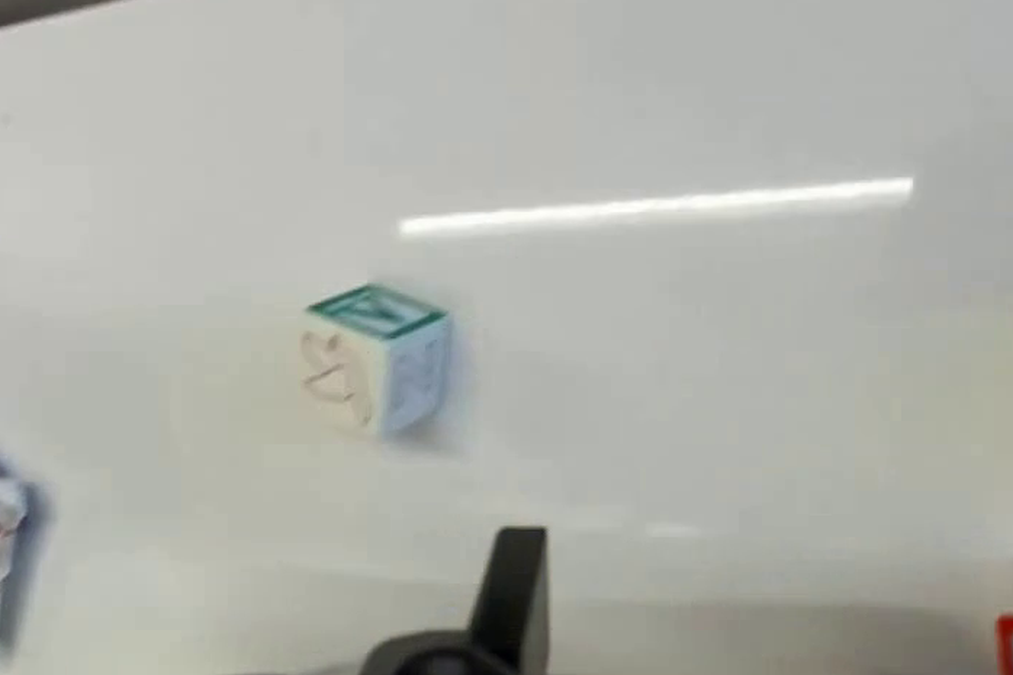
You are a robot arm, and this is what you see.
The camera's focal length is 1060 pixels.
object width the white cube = 4.1 cm.
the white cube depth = 28.7 cm.
